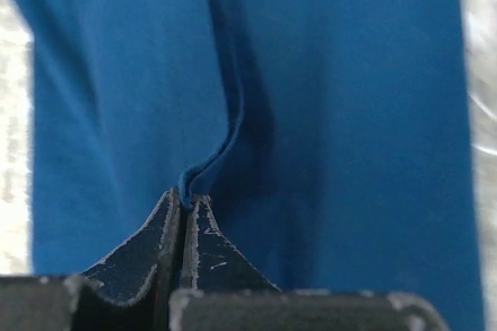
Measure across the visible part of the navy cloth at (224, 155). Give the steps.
Real span ≈ 21.6 cm
Edge pixels: (32, 169), (468, 138)
Apparent span = √((468 - 32)² + (169 - 138)²) = 437 px
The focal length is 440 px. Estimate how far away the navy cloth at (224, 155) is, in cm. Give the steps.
Distance = focal length · real span / apparent span = 440 · 21.6 / 437 = 21.7 cm
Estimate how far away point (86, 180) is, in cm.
23.8
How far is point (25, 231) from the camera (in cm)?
25.9
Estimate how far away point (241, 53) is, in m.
0.21
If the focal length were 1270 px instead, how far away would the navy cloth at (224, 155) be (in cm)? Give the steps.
Distance = focal length · real span / apparent span = 1270 · 21.6 / 437 = 62.8 cm
